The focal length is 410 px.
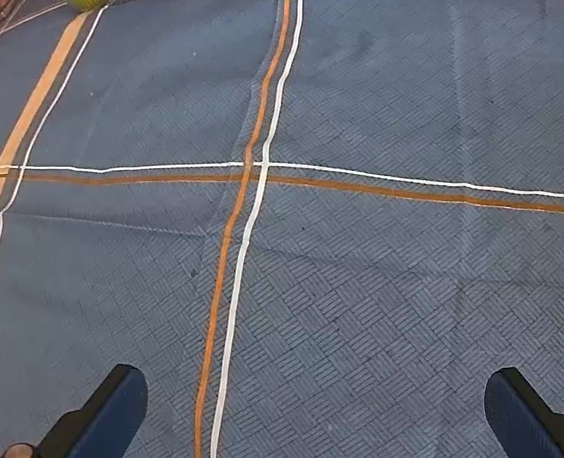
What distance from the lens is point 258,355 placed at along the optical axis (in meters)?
0.175

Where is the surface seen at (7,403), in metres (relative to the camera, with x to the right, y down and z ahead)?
(-0.177, 0.107, 0.199)

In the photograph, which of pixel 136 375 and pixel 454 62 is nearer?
pixel 136 375

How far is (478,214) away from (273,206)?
0.099 meters

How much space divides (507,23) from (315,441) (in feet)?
0.849

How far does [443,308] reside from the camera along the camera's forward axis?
16.2cm

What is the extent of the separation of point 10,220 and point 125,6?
21.1cm

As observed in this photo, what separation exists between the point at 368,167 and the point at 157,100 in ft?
0.479

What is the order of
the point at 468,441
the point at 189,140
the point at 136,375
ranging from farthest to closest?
the point at 189,140
the point at 468,441
the point at 136,375

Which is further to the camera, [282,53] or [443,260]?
[282,53]

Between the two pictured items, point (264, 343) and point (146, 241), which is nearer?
point (264, 343)

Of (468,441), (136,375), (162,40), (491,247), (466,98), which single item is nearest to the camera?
(136,375)

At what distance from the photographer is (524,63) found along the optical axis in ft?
0.629

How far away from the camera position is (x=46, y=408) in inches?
7.49

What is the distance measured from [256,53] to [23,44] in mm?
316

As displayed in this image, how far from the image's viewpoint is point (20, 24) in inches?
15.30

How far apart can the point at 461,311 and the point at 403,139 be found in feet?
0.294

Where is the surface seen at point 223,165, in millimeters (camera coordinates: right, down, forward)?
(-31, -34, 216)

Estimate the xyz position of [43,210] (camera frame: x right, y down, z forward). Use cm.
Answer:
(-16.3, -1.4, 24.3)

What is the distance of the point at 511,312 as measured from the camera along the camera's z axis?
0.503ft

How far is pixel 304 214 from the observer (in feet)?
0.635

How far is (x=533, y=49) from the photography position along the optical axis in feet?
0.632

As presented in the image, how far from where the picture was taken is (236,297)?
0.187 m
